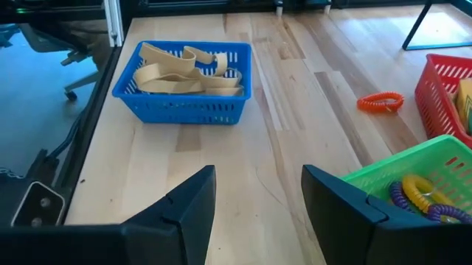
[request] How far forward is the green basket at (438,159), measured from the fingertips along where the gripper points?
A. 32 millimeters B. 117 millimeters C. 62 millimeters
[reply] B. 117 millimeters
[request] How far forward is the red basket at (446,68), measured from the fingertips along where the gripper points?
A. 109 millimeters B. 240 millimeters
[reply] B. 240 millimeters
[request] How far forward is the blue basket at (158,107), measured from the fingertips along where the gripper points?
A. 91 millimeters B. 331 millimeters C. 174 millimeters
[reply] C. 174 millimeters
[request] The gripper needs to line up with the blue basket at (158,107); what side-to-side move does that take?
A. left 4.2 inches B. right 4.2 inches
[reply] A. left 4.2 inches
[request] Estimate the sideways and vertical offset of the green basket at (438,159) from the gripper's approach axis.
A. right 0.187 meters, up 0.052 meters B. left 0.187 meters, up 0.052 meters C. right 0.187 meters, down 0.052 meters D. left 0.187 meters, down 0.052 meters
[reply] C. right 0.187 meters, down 0.052 meters
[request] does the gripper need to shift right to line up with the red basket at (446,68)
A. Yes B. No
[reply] A. Yes
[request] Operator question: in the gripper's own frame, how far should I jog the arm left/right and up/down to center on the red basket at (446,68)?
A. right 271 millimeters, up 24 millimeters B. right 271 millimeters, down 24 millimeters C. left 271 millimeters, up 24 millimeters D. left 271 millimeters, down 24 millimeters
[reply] A. right 271 millimeters, up 24 millimeters
